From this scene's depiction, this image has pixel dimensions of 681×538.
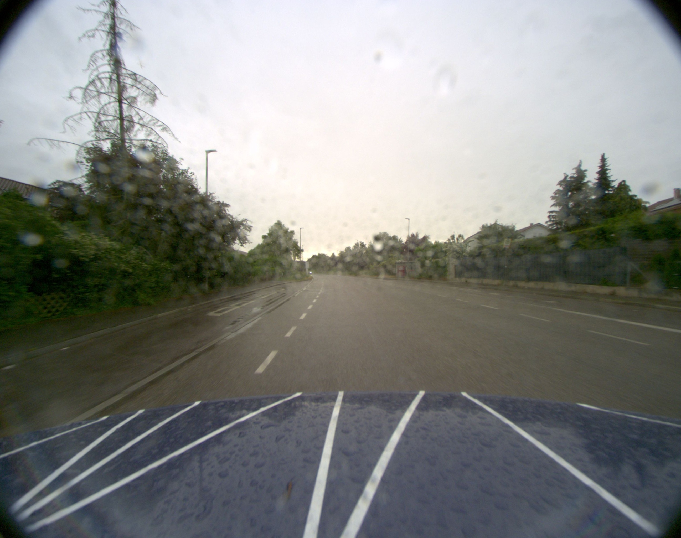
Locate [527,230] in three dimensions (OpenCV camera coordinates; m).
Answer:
(49.46, -11.01, 63.75)

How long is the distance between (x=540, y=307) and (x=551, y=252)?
255 inches

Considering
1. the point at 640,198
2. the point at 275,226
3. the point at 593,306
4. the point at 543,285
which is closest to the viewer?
the point at 593,306

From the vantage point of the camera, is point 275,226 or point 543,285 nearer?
point 543,285

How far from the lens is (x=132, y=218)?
1046cm

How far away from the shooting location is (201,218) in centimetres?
1299

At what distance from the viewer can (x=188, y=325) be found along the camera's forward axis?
7.14m

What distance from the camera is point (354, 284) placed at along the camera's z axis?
25254 millimetres

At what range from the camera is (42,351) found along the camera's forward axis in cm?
446

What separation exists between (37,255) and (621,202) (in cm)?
4487

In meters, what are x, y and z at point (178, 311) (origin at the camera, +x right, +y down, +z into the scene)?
(-5.90, 1.45, 8.63)

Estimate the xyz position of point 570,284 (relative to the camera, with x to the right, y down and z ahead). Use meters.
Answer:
(11.71, 0.64, 12.25)

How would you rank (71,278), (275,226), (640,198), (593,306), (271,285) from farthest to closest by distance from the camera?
(275,226), (640,198), (271,285), (593,306), (71,278)

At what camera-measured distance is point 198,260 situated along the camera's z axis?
12.1 metres

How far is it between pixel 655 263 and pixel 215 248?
18675 millimetres

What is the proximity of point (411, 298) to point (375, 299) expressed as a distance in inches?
79.2

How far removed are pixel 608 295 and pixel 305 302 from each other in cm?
1367

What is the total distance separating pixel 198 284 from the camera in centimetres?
1347

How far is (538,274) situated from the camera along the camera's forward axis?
14.2 metres

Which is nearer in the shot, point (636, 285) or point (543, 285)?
point (636, 285)

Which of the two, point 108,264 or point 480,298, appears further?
point 480,298

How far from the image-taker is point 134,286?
871cm

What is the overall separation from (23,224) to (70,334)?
10.3 ft
